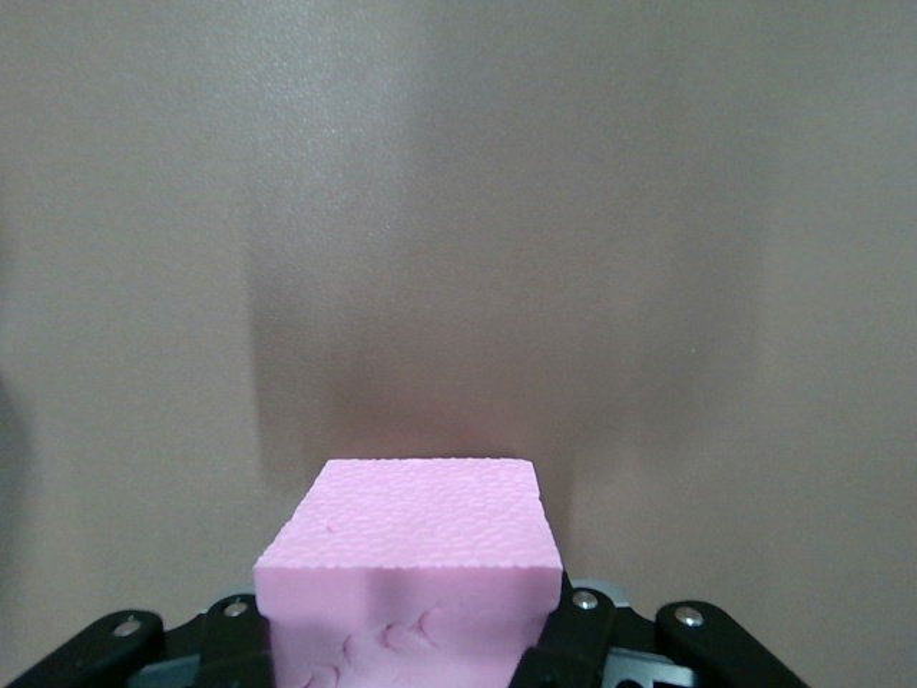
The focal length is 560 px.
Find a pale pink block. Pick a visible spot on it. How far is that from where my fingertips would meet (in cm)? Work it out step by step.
Where the fingertips would meet: at (425, 548), depth ≈ 16.4 cm
Pale pink block: at (411, 572), depth ≈ 10.1 cm
Ahead = object depth − fingertip depth = 10.1 − 16.4 = -6.3 cm
Right of the fingertips ≈ 0.2 cm
Down from the fingertips ≈ -1.9 cm
Distance = √(ahead² + right² + down²) = √((-6.3)² + 0.2² + (-1.9)²) = 6.6 cm
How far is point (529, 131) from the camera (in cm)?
15.1
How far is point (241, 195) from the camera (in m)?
0.152
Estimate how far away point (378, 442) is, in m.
0.163
